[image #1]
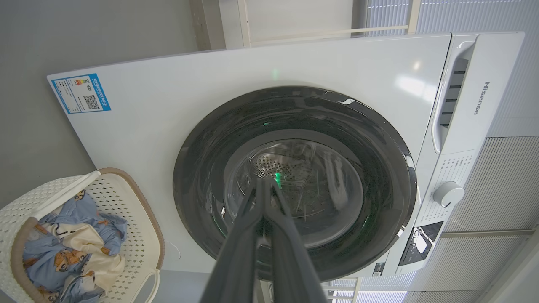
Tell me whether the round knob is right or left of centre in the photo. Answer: Right.
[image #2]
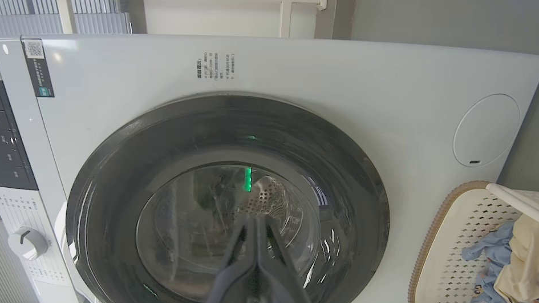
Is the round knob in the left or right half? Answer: Left.
